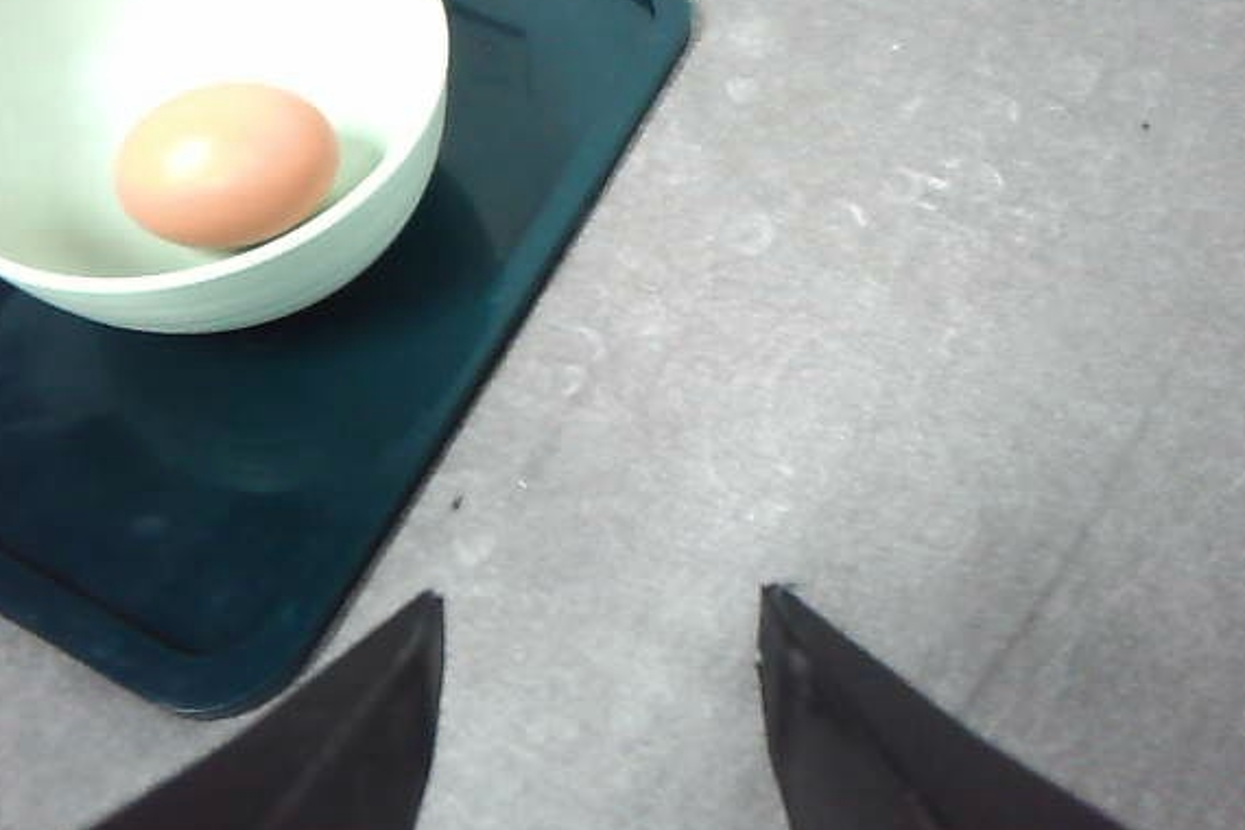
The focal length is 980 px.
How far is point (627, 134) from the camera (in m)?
0.304
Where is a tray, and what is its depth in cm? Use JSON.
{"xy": [173, 505], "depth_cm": 25.3}
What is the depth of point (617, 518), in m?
0.252
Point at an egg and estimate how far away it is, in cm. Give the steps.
Location: (226, 167)
Edge pixels: (116, 166), (337, 166)
Size in the image = 337 − 116 = 221 px
Actual size ≈ 5.9 cm
Depth = focal length × actual size / size in the image = 980 × 5.9 / 221 = 26.2 cm
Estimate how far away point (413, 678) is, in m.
0.106
